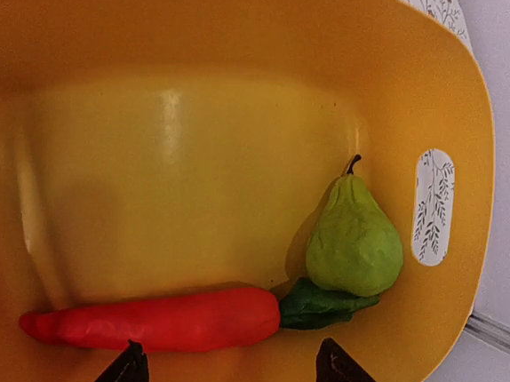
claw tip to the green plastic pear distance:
11.9 centimetres
